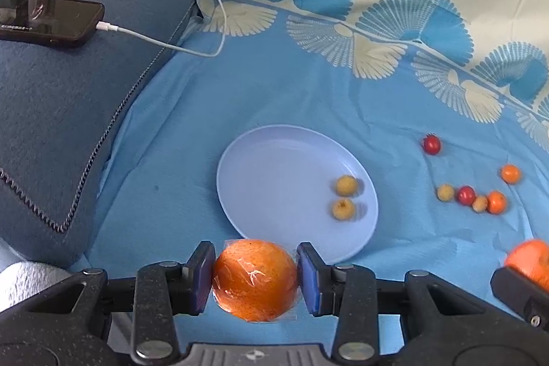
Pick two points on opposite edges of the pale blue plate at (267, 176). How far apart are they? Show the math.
Real size ≈ 19.8 cm
Edge pixels: (218, 165), (378, 215)
Size in the image = √((378 − 218)² + (215 − 165)²) = 168 px
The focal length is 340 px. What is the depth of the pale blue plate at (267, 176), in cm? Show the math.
Depth = focal length × real size / size in the image = 340 × 19.8 / 168 = 40.1 cm
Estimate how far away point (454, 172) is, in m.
0.50
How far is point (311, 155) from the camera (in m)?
0.45
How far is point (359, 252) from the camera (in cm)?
37.1
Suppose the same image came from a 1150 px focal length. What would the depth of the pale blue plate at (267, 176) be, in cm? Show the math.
Depth = focal length × real size / size in the image = 1150 × 19.8 / 168 = 135.5 cm
